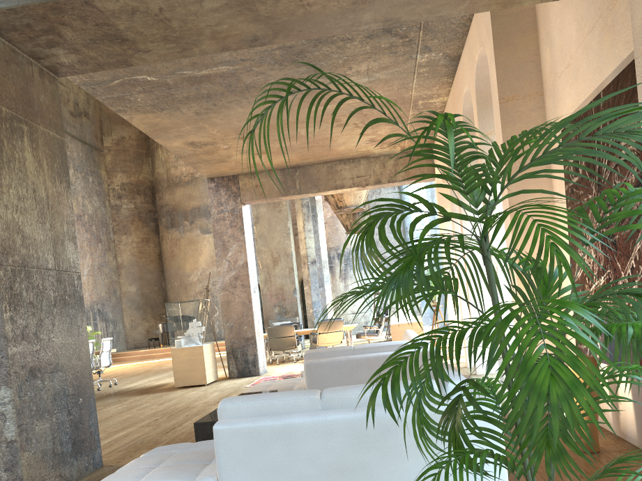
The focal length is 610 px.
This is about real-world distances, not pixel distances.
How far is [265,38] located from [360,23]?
29.1 inches

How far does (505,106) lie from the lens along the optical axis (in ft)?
18.2

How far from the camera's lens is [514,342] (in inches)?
57.3

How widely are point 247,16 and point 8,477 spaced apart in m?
3.59

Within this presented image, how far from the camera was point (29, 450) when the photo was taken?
400 centimetres

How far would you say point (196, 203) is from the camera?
25.9 metres

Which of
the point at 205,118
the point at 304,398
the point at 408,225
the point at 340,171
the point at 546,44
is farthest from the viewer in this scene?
the point at 408,225

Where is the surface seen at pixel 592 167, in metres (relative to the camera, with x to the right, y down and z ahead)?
(1.83, -0.49, 4.26)

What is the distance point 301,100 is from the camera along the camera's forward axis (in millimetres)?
2078

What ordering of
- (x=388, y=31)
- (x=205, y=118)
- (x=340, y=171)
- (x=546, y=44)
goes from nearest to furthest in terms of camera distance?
(x=546, y=44) < (x=388, y=31) < (x=205, y=118) < (x=340, y=171)

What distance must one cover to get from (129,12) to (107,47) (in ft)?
1.89

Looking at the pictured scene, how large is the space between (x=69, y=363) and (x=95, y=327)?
65.3 feet

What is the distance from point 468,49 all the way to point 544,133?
5447 mm

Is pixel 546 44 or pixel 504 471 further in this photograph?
pixel 546 44

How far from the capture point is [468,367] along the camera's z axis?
9.23 m

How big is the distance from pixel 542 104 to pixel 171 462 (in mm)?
4290

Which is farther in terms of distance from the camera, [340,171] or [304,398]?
[340,171]

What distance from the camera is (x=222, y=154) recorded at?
10422 mm

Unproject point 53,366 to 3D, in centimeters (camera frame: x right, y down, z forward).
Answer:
(-199, 93, 447)

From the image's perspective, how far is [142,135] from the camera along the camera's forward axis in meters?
28.0

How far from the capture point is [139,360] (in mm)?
22628

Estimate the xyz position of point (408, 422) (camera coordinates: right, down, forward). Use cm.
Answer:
(40, 83, 273)

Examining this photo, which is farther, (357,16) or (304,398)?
(357,16)
